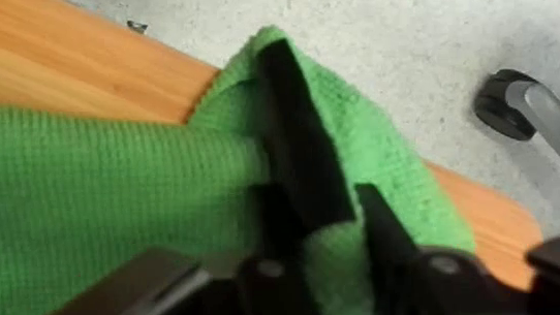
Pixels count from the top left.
| the spot at (511,238)-the black strip near (302,132) closer to camera | black strip near (302,132) |
| the spot at (438,309) depth (metres) | 0.118 |
| the spot at (272,79) depth estimate (metres) | 0.178 |
| dist the spot at (511,238) to the black strip near (302,132) (metres) | 0.079 |
